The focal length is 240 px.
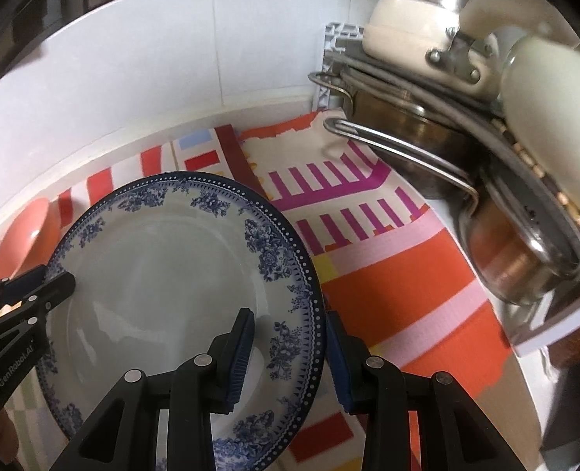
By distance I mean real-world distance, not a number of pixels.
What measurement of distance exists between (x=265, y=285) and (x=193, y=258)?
0.051m

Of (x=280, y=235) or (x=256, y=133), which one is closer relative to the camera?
(x=280, y=235)

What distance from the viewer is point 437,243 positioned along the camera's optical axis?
0.681ft

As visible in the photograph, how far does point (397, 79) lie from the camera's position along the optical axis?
17.3cm

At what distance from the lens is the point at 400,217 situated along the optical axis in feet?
0.762

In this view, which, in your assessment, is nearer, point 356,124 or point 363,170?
point 356,124

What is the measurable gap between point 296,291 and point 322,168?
19.0cm

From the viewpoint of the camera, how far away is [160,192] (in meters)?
0.160

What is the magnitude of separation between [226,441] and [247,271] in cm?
9.3

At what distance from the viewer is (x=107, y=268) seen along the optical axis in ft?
0.444

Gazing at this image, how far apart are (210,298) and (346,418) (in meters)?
0.118

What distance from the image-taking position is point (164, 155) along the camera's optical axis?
10.33 inches

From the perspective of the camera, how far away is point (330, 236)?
0.213 m

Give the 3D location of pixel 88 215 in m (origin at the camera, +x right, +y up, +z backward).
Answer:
(-0.164, 0.020, -0.145)

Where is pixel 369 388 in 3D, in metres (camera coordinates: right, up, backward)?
(0.026, -0.049, -0.063)

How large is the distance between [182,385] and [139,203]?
0.147 meters

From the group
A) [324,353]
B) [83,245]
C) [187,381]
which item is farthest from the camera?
[83,245]

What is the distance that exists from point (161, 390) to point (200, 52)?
329mm

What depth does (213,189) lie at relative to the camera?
0.159 meters

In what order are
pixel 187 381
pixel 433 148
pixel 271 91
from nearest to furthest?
1. pixel 187 381
2. pixel 433 148
3. pixel 271 91

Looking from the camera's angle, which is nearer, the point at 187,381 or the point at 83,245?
the point at 187,381

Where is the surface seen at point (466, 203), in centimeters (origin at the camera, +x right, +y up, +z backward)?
(18.3, 3.6, -19.9)

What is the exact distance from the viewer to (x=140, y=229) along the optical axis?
151 millimetres
